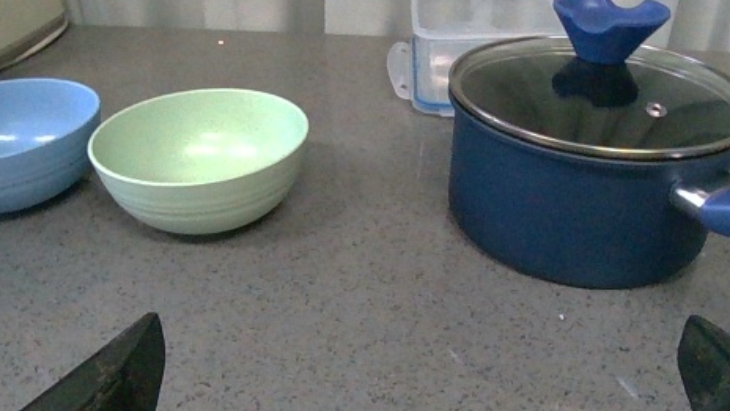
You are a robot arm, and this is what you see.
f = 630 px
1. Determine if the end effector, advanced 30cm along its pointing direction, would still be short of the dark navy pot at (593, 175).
no
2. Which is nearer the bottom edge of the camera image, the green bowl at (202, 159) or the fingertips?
the fingertips
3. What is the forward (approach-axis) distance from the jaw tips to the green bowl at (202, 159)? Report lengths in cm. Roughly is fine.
32cm
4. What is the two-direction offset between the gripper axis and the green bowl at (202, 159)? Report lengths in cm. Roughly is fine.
12cm to the left and 13cm down
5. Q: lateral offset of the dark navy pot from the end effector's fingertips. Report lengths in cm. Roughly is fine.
11cm to the right
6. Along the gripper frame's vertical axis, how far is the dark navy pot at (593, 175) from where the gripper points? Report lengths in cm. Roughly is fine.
8cm down
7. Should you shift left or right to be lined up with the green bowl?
left
